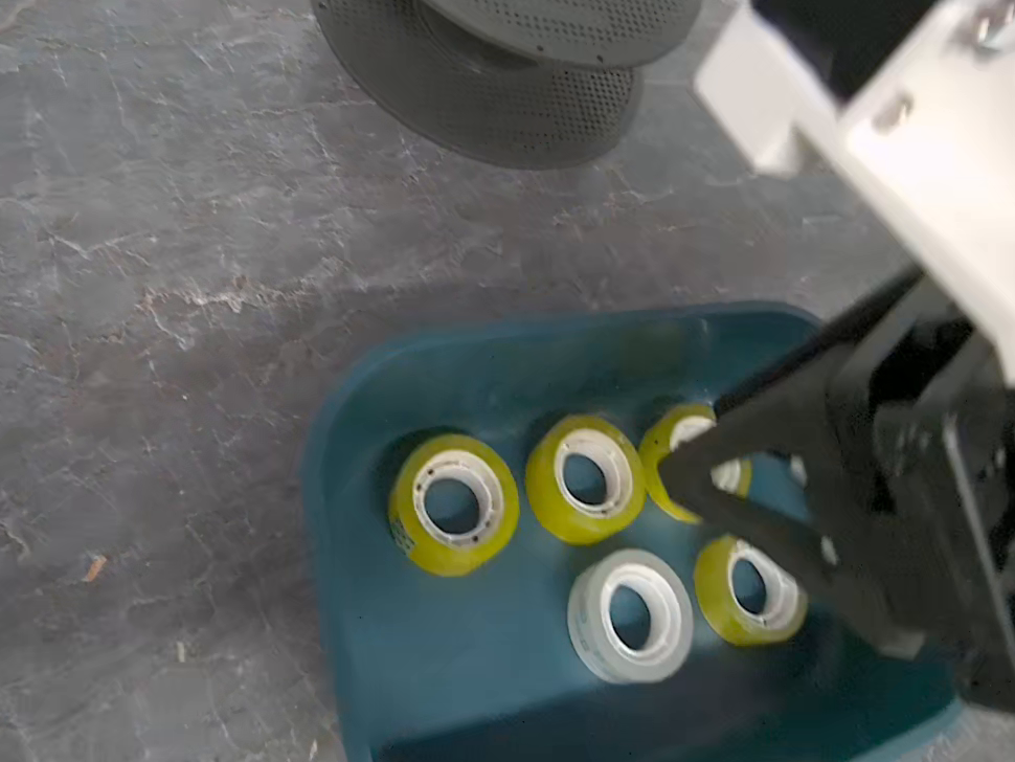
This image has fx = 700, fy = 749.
Sliding a ruler held flat across the picture from its bottom edge upward, which of the grey spool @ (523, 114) or the white roll @ (622, 664) does the ruler reach first?
the white roll

If a reach ended at the tape roll @ (447, 458) instead of the white roll @ (622, 664), which way must the arm go to fix it, left or right?
right

Reading the picture like a line of English text, which of the tape roll @ (447, 458) or the white roll @ (622, 664) would you reach first?
the tape roll

If objects in the photo were listed from top to bottom, which of the grey spool or the tape roll @ (447, 458) would come later?
the tape roll

